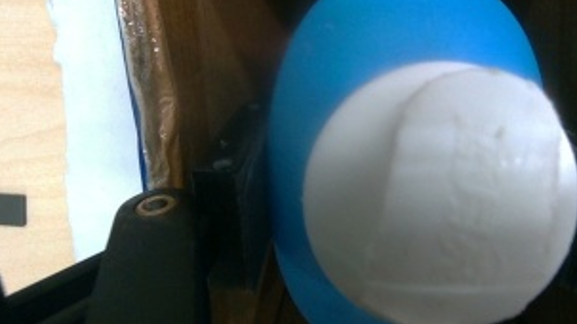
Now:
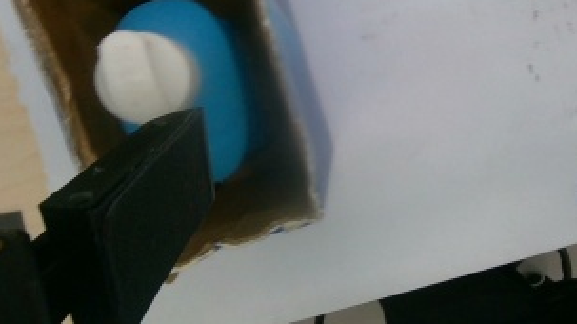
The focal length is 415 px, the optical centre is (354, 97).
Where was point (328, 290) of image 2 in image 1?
out of view
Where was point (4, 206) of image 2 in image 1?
[7, 185]
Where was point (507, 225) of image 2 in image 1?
out of view
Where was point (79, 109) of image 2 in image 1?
[181, 152]
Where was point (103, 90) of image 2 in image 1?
[359, 220]
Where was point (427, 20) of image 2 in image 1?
out of view
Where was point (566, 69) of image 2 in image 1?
out of view
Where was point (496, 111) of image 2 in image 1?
out of view
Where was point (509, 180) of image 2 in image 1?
out of view
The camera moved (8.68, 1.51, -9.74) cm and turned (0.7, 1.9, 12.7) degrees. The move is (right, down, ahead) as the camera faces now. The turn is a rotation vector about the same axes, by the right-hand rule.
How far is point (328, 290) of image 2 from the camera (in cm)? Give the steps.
Same point in image 1: out of view, so can't triangulate
Depth ≈ 36.0 cm
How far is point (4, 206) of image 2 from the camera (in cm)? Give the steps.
Same point in image 1: (7, 185)
Lens distortion: small
With the camera's turn undone = (7, 185) rotated by (-0.7, -1.9, -12.7) degrees = (11, 271)
Disparity in y = 271 − 206 = 65 px
Pixels from centre = 271 − 97 = 174 px
Depth = (focal length × move down − pixels from centre × move ahead) ÷ disparity = (415 × 1.51 − 174 × (-9.74)) ÷ 65 = (626.65 − (-1694.76)) ÷ 65 = 2321.41 ÷ 65 = 35.7 cm
